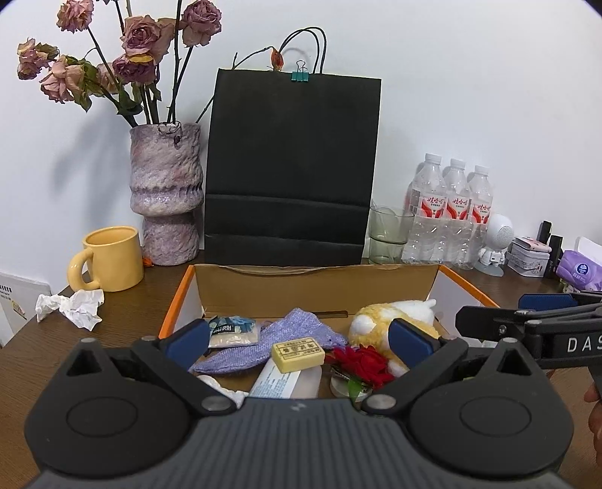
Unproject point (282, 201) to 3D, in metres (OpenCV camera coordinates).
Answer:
(-0.026, -0.076, 0.417)

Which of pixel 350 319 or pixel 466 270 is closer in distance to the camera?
pixel 350 319

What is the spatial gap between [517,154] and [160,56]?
74.1 cm

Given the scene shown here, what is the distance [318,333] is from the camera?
28.4cm

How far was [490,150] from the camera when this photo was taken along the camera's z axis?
494 millimetres

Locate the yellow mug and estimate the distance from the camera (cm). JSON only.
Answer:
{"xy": [109, 260], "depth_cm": 33.3}

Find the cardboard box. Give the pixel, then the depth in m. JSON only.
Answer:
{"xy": [316, 280], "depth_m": 0.329}

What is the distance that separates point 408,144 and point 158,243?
0.497 meters

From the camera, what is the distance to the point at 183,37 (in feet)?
0.891

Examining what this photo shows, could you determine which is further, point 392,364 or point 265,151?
point 265,151

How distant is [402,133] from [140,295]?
0.537m

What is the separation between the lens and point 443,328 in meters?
0.332

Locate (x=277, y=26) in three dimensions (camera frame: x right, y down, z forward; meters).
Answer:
(-0.042, -0.421, 0.400)

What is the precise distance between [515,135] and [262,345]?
0.693 metres

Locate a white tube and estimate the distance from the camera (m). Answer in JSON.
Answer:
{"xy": [286, 380], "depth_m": 0.166}

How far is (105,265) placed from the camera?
332 mm

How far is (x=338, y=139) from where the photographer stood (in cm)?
38.6

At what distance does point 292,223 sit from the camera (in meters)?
0.428

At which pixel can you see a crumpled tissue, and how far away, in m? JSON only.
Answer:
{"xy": [73, 307], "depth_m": 0.274}

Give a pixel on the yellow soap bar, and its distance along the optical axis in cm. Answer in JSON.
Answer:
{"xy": [298, 352], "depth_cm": 17.9}

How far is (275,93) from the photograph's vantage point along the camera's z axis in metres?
0.368

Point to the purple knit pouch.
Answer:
(268,342)
